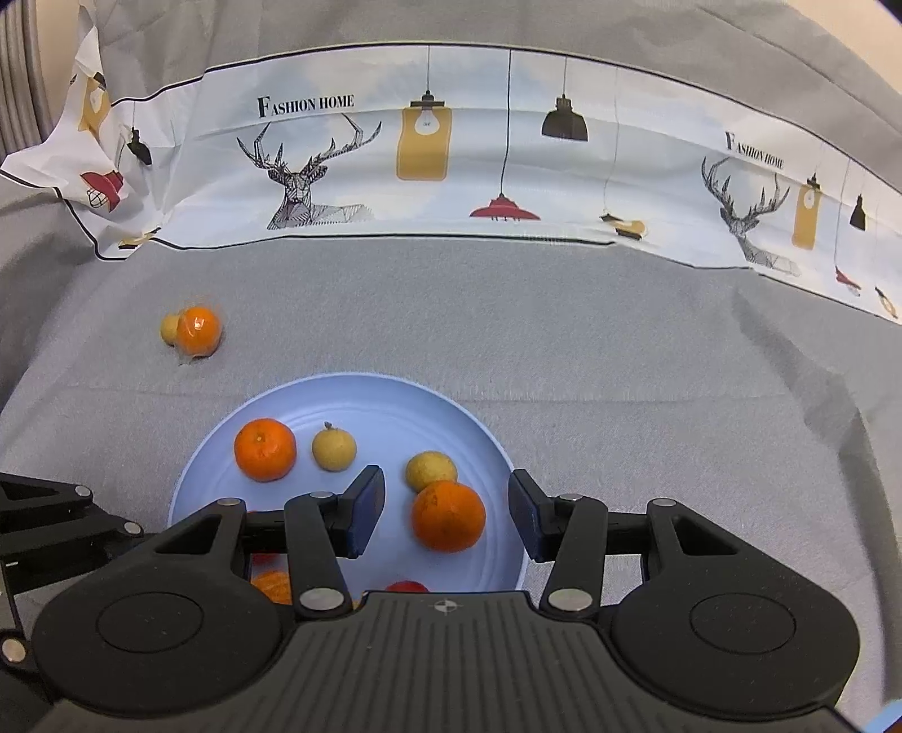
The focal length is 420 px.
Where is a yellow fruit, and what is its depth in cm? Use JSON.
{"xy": [430, 471], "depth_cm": 22.6}
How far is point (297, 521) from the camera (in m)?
0.085
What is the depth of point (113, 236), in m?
0.391
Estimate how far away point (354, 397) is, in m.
0.267
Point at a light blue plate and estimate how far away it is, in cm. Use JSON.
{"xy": [361, 406], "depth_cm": 26.7}
